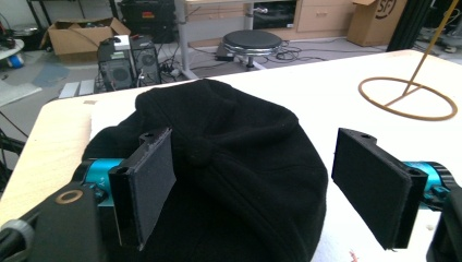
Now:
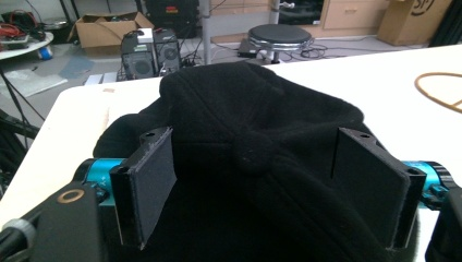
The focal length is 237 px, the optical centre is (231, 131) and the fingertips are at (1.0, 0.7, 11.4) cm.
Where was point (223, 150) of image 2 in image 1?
[179, 151]
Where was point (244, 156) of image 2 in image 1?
[192, 155]
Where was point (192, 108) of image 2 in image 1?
[158, 122]
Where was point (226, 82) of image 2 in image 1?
[186, 100]
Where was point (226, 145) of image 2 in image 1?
[180, 148]
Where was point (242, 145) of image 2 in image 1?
[191, 147]
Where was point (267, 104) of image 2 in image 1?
[219, 114]
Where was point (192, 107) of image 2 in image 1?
[158, 121]
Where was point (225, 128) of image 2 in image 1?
[181, 136]
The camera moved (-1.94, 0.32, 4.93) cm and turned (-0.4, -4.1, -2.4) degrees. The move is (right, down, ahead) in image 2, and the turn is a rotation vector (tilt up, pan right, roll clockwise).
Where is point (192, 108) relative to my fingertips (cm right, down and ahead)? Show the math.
Same point in image 1: (158, 122)
Lens distortion: small, but the point shifts too little to triangulate reliably
Estimated depth ≈ 14.3 cm
Right of the camera = (x - centre x) · depth / focal length = (192 - 231) · 14.3 / 237 = -2.4 cm
Down from the camera = (y - centre y) · depth / focal length = (108 - 131) · 14.3 / 237 = -1.4 cm
From the fingertips = (right, down, depth) - fingertips = (-2.4, -1.4, 14.3) - (1.0, 0.7, 11.4) = (-3.4, -2.1, 2.9) cm
If I closed now, would that point be between the fingertips? no
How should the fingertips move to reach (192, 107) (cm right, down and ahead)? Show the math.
Same point in image 1: (158, 121)
Lens distortion: small, but the point shifts too little to triangulate reliably
Estimated depth ≈ 14.4 cm
Right of the camera = (x - centre x) · depth / focal length = (192 - 231) · 14.4 / 237 = -2.4 cm
Down from the camera = (y - centre y) · depth / focal length = (107 - 131) · 14.4 / 237 = -1.5 cm
From the fingertips = (right, down, depth) - fingertips = (-2.4, -1.5, 14.4) - (1.0, 0.7, 11.4) = (-3.4, -2.2, 3.0) cm
If I closed now, would that point be between the fingertips? no
